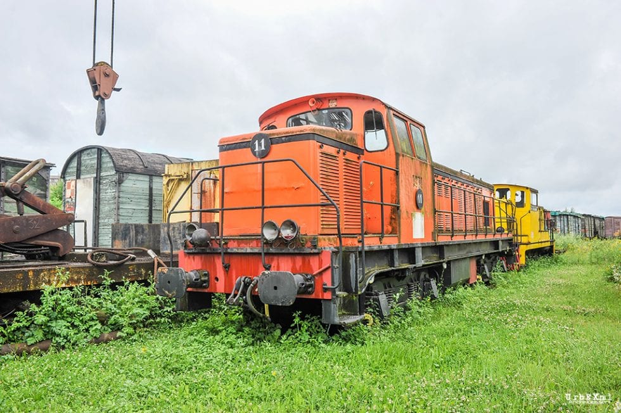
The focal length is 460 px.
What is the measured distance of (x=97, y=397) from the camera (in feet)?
12.0

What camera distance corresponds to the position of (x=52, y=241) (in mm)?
6938

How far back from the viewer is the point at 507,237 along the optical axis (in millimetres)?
12453

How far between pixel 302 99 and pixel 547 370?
4382 mm

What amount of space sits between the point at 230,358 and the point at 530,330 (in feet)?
11.7

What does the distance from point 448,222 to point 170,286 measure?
17.2 feet

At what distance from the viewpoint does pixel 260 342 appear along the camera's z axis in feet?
17.2

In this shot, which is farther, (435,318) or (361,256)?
(435,318)

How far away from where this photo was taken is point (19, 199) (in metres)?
6.63

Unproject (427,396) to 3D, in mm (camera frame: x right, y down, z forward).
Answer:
(895, 1452, 3549)

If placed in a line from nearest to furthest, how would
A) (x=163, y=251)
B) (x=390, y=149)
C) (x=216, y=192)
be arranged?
1. (x=390, y=149)
2. (x=163, y=251)
3. (x=216, y=192)

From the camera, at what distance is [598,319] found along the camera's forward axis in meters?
6.42

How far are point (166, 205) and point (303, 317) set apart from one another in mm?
8172

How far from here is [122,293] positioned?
6.32 meters

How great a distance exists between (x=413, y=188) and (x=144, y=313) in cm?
411

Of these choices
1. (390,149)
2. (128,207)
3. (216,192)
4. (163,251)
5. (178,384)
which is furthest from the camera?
(128,207)

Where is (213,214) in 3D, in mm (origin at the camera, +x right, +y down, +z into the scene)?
(-1727, 142, 8289)

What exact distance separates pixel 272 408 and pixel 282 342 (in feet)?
5.22

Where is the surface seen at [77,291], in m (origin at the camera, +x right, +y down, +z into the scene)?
(-2.97, 1.08, 5.91)

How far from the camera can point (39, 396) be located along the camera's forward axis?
12.1ft

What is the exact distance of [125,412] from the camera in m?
3.36

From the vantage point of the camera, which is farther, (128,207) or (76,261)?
(128,207)

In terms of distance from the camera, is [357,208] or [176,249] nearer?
[357,208]
